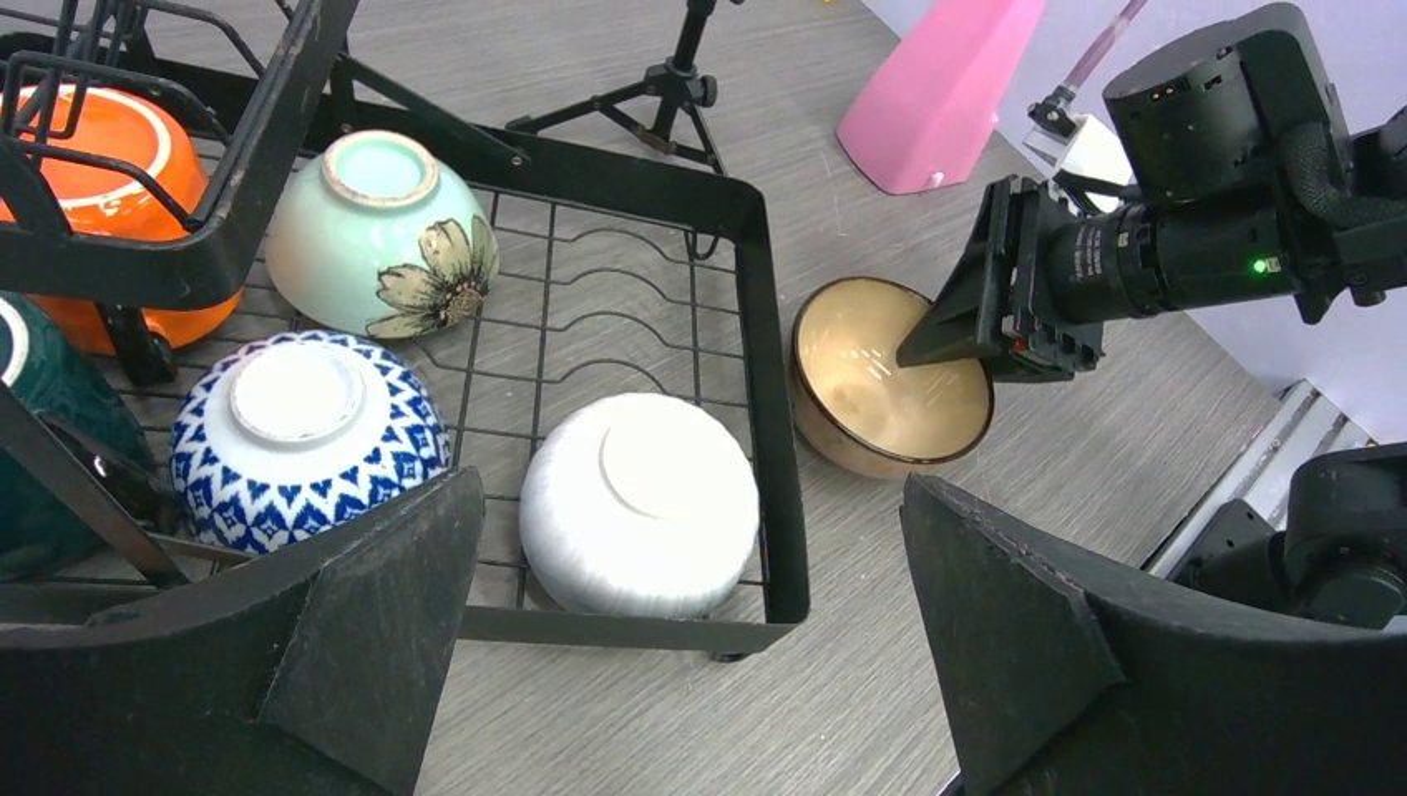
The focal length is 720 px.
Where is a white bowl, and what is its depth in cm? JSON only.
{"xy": [637, 509], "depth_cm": 29.7}
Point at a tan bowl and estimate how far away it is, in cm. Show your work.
Position in the image: (891, 418)
Edges: (808, 300), (944, 461)
Size in pixels = √((944 − 808)² + (461 − 300)²) = 211 px
Real size ≈ 12.4 cm
Distance = focal length × real size ÷ size in pixels = 720 × 12.4 ÷ 211 = 42.3 cm
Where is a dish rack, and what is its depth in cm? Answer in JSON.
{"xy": [613, 315], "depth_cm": 45.6}
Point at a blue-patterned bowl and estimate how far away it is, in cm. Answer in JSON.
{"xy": [309, 438], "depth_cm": 28.3}
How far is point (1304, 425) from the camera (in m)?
0.609
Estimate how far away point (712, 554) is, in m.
0.311
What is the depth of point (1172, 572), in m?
0.480
